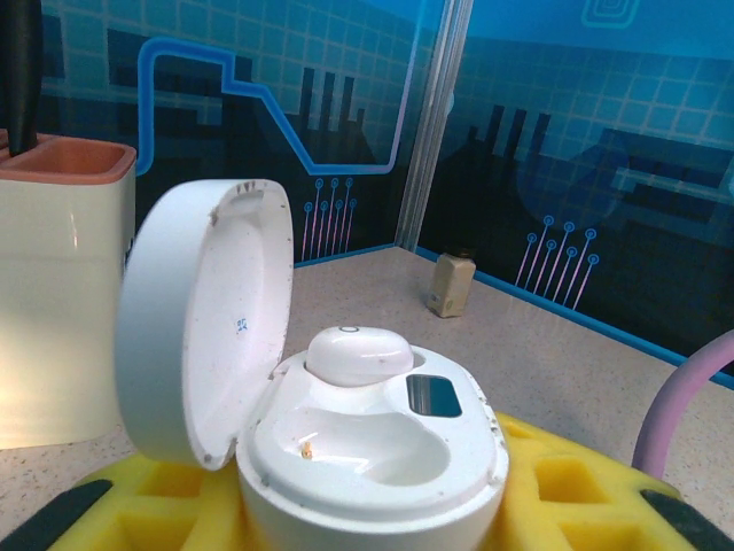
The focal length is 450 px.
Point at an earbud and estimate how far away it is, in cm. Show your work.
Location: (348, 356)
Opposite edges: (306, 357), (412, 357)
Span in the image = 412 - 306 = 106 px
Physical span ~ 2.0 cm
Distance = focal length * physical span / span in the image = 450 * 2.0 / 106 = 8.5 cm
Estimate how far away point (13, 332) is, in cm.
28.1
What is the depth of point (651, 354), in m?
0.699
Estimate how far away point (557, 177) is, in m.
0.763
